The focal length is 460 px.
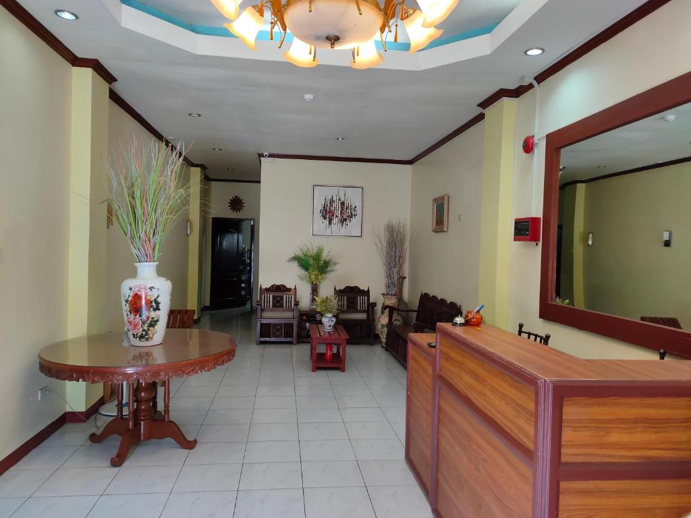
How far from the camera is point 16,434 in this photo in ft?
9.78

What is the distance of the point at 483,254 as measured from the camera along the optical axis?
14.1ft

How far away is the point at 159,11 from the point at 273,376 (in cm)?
366

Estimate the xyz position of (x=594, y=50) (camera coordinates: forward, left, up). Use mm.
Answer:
(3006, -1633, 1367)

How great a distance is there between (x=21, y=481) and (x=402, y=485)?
2277mm

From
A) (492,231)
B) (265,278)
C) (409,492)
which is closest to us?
(409,492)

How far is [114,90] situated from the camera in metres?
4.25

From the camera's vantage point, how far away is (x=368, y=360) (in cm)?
600

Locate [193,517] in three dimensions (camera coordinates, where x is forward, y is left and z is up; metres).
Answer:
(2.40, 0.80, -1.36)

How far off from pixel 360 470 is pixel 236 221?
25.7 ft

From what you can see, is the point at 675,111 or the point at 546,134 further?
the point at 546,134

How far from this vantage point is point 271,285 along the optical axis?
282 inches

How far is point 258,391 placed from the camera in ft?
15.0

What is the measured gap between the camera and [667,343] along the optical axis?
2357 mm

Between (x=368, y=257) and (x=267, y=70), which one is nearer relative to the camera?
(x=267, y=70)

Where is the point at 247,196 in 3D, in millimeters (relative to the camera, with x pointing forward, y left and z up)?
(9922, 2114, 1353)

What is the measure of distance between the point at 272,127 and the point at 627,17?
3822 millimetres

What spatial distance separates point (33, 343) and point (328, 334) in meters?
3.10

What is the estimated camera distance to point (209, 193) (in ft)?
31.5

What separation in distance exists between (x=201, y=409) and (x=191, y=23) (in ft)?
10.4

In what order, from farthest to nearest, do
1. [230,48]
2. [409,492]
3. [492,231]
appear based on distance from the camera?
[492,231] > [230,48] > [409,492]

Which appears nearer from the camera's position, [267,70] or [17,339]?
[17,339]

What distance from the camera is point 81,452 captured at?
3.13m
